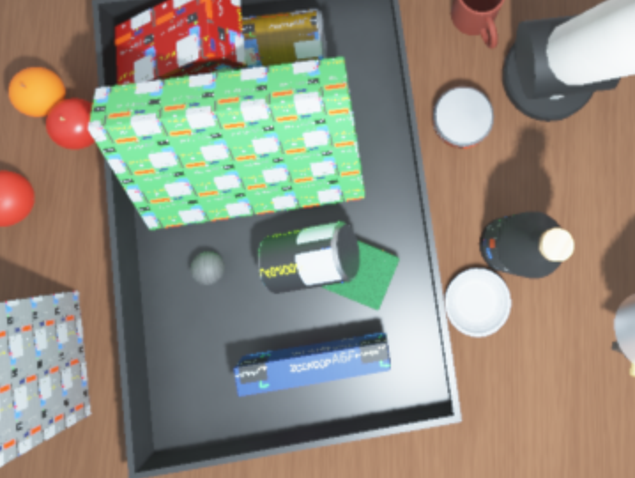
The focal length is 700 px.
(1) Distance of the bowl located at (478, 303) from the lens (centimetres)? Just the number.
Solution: 95.9
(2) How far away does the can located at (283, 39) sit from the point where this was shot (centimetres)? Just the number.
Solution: 91.5
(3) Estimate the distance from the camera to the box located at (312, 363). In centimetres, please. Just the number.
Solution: 88.5
